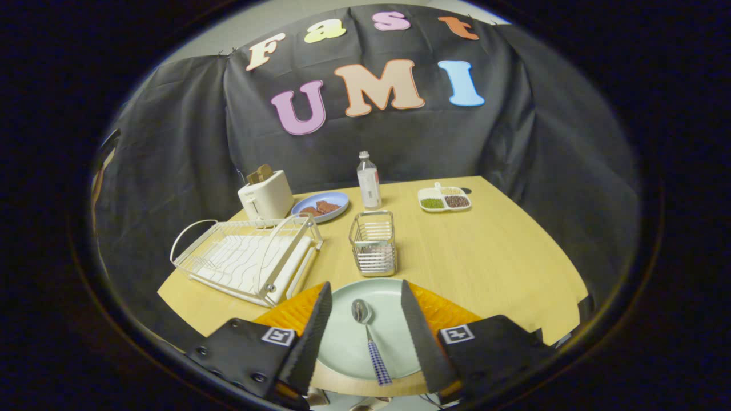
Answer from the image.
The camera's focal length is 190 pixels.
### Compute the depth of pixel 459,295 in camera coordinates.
Approximately 10.7 in.

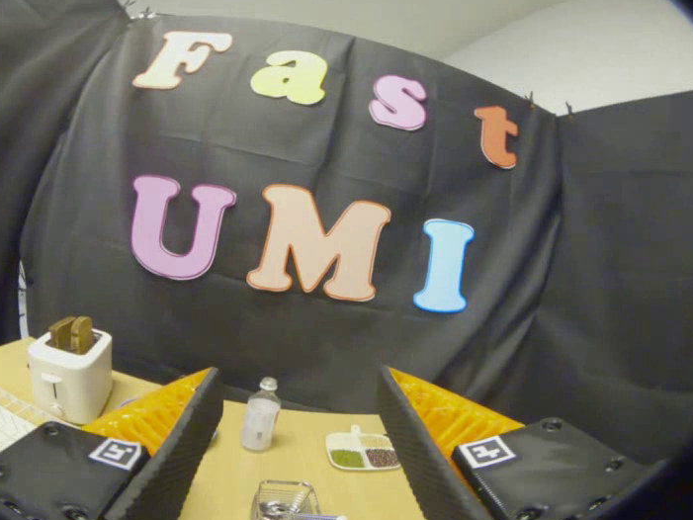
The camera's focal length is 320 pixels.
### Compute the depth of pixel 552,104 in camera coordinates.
Approximately 44.6 in.

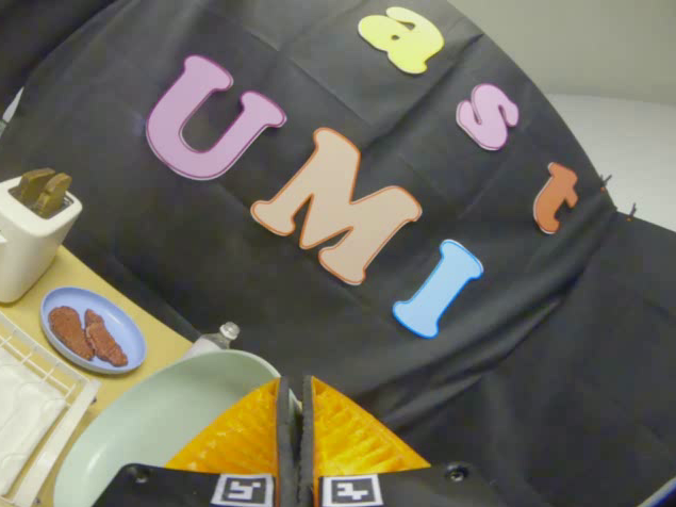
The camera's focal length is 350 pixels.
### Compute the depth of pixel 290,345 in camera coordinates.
Approximately 33.8 in.

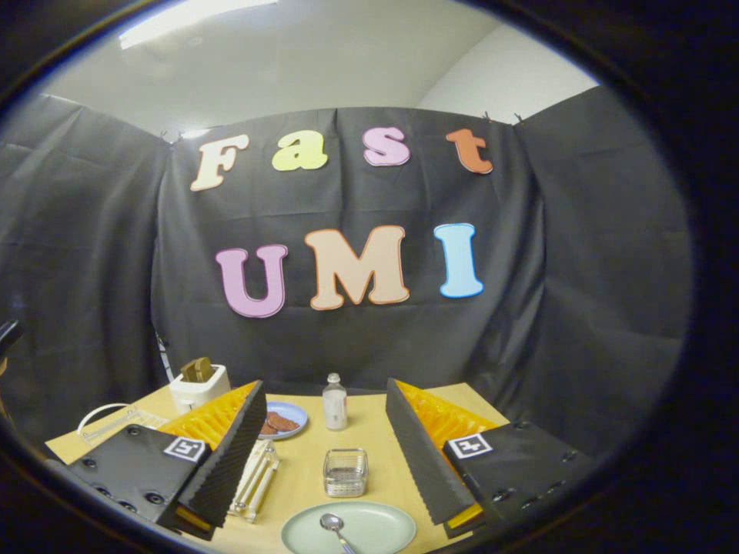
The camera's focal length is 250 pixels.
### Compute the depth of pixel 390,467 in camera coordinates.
Approximately 15.3 in.

